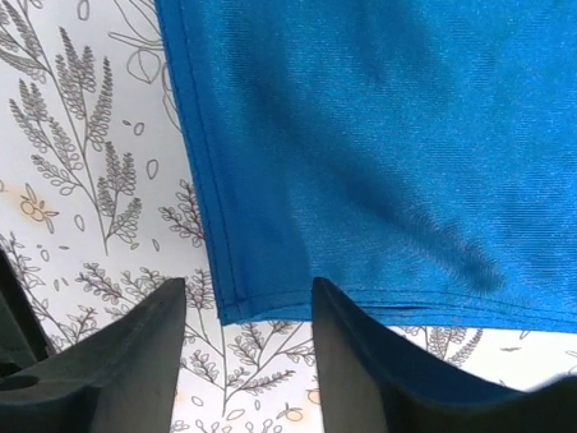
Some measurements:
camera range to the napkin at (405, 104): 12.9 centimetres.
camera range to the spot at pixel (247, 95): 13.4 centimetres.
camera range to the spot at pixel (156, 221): 16.2 centimetres.
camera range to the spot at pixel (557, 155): 13.2 centimetres.
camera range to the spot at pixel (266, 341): 18.6 centimetres.
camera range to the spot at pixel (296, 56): 12.7 centimetres.
